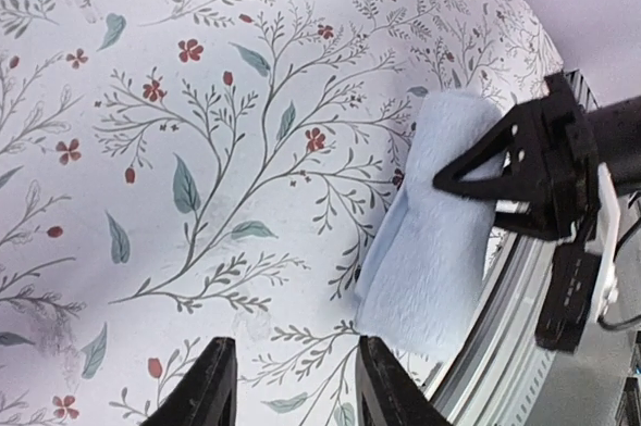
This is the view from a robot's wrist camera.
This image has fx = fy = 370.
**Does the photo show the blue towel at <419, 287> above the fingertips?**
Yes.

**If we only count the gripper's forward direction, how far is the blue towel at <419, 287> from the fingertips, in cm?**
7.8cm from the fingertips.

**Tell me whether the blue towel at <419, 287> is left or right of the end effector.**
Hmm, right.

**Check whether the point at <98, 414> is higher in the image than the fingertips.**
No.

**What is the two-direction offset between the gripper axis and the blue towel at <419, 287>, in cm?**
It's 6.7cm right and 5.3cm down.

